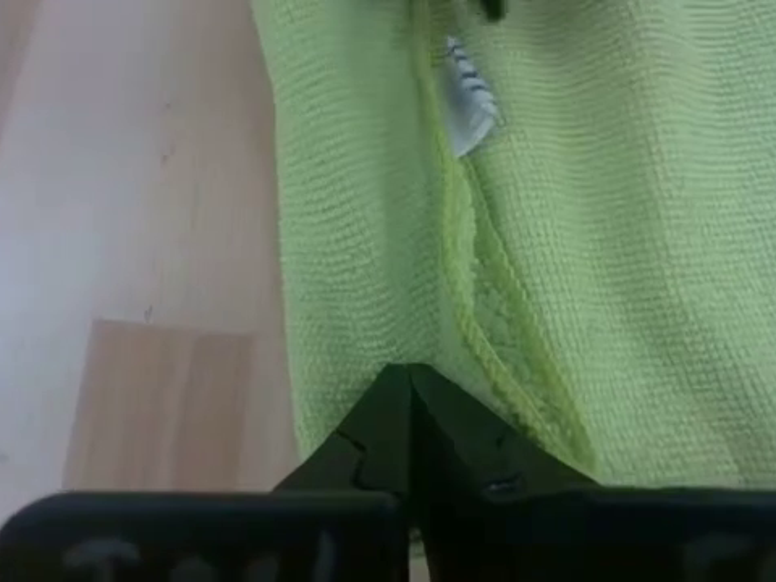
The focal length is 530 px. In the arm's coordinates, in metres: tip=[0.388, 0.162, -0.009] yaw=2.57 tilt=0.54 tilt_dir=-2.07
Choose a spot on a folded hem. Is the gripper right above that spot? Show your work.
Folded hem: pixel (489, 364)
Going straight down, the gripper lands at: (404, 384)
Error right in the image ≈ 0.017 m
Error up in the image ≈ 0.004 m
Image right, in the arm's axes = (cos(yaw), sin(yaw)) = (cos(2.57), sin(2.57)) = (-0.841, 0.541)
Image up, in the arm's axes = (-sin(yaw), cos(yaw)) = (-0.541, -0.841)
Move = error right × image right + error up × image up = 0.017 × (-0.841, 0.541) + 0.004 × (-0.541, -0.841) = (-0.016, 0.006) m
Goal = tip + move = (0.388, 0.162) + (-0.016, 0.006) = (0.372, 0.168) m
Distance to move = √((-0.016)² + 0.006²) = 0.017 m
Lined up (within 0.02 m)? 0.017 < 0.02, so yes
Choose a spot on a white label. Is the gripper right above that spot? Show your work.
White label: pixel (466, 97)
Going straight down, the gripper lands at: (404, 384)
Error right in the image ≈ 0.014 m
Error up in the image ≈ 0.060 m
Image right, in the arm's axes = (cos(yaw), sin(yaw)) = (cos(2.57), sin(2.57)) = (-0.841, 0.541)
Image up, in the arm's axes = (-sin(yaw), cos(yaw)) = (-0.541, -0.841)
Move = error right × image right + error up × image up = 0.014 × (-0.841, 0.541) + 0.060 × (-0.541, -0.841) = (-0.044, -0.043) m
Goal = tip + move = (0.388, 0.162) + (-0.044, -0.043) = (0.344, 0.119) m
Distance to move = √((-0.044)² + (-0.043)²) = 0.062 m
Lined up (within 0.02 m)? 0.062 ≥ 0.02, so no
